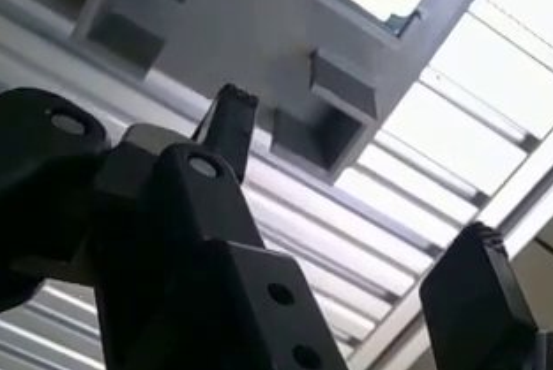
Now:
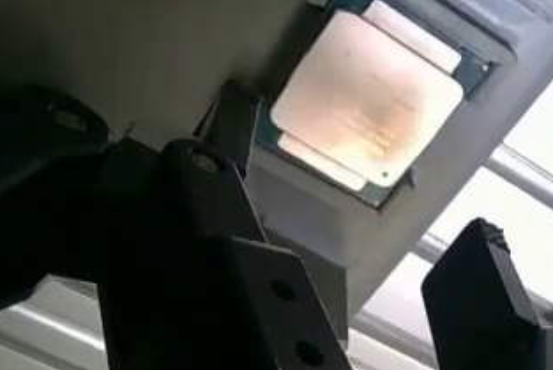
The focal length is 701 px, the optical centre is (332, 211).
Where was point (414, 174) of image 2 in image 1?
[422, 10]
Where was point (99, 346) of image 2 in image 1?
hidden
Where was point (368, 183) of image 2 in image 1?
[392, 15]
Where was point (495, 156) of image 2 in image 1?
[477, 4]
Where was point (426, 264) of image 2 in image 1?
[429, 92]
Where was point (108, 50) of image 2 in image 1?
out of view
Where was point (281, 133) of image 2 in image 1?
out of view
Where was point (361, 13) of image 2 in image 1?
out of view
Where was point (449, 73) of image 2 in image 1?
out of view
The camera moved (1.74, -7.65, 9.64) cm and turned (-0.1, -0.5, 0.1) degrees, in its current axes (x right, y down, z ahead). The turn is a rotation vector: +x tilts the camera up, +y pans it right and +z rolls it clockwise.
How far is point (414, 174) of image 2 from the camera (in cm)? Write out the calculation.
Match in image 1: (422, 10)
Lens distortion: small
Corrected for the turn = (422, 10) rotated by (0.1, 0.5, -0.1) degrees = (428, 8)
Parallax in y = 8 - 174 = -166 px
Pixels from centre = 8 - 211 = -203 px
Depth = (focal length · move down - pixels from centre · move ahead) / parallax = (701 · (-7.65) - (-203) · 9.64) / (-166) = (-5362.65 - (-1956.92)) / (-166) = -3405.73 / (-166) = 20.5 cm
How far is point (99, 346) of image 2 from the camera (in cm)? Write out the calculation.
Match in image 1: hidden, so can't triangulate
Depth ≈ 26.2 cm
